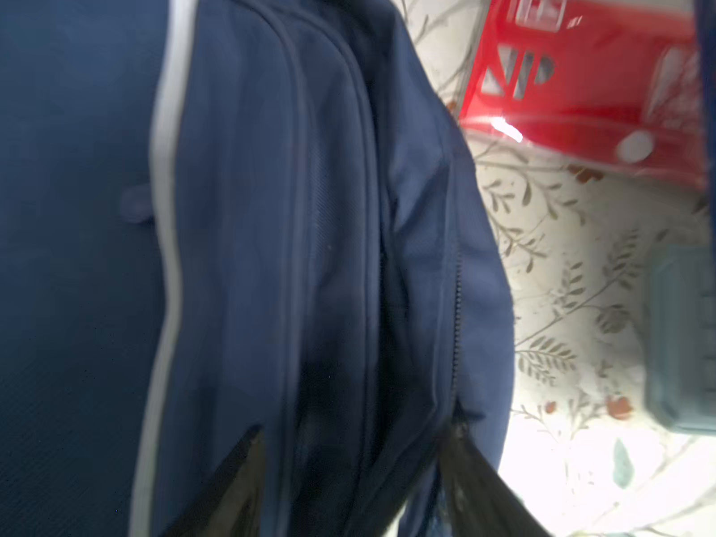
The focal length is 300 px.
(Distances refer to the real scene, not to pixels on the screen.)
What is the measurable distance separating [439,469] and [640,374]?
0.426ft

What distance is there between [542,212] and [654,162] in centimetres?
5.4

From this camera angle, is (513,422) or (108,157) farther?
(513,422)

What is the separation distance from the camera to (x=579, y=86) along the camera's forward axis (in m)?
0.154

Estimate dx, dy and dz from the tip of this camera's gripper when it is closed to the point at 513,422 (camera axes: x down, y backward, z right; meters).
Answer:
(0.024, -0.065, 0.084)

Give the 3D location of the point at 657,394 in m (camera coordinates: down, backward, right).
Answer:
(0.057, -0.150, 0.145)

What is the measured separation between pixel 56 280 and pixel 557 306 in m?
0.222

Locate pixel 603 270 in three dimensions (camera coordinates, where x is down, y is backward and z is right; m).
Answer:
(0.001, -0.157, 0.125)

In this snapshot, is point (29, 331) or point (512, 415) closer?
point (29, 331)

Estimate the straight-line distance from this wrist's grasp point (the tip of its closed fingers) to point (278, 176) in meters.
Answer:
0.082

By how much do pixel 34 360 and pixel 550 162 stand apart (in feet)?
0.787

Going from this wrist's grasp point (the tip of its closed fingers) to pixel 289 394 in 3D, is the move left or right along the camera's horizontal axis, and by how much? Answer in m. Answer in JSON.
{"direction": "left", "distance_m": 0.018}

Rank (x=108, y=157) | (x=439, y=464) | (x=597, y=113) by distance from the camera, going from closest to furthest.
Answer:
(x=439, y=464), (x=108, y=157), (x=597, y=113)

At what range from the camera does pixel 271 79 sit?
4.06 inches

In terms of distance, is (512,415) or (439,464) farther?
(512,415)

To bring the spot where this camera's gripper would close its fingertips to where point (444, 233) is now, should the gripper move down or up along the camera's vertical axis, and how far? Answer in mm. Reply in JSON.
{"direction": "up", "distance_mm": 61}

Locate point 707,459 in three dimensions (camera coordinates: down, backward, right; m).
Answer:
(0.087, -0.150, 0.169)

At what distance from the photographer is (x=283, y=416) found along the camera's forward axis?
0.307ft

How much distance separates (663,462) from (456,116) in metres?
0.193

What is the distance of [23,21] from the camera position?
0.112 m

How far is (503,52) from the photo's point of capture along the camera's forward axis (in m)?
0.160

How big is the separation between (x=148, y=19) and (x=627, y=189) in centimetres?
23.0

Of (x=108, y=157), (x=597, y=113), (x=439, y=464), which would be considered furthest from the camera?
(x=597, y=113)

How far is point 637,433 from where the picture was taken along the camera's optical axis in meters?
0.153

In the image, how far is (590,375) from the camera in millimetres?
156

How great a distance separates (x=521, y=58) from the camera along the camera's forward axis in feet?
0.521

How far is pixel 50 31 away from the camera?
11.2 centimetres
